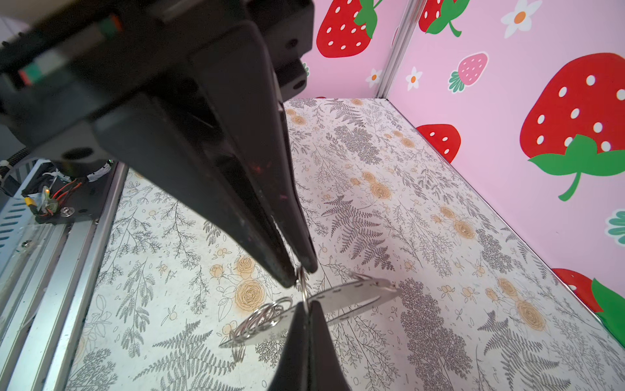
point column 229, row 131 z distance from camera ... 0.067 m
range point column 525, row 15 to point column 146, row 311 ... 0.788 m
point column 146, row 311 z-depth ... 0.263 m
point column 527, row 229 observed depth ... 0.454 m
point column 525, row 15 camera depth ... 0.428 m
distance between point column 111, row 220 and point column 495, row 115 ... 0.766 m
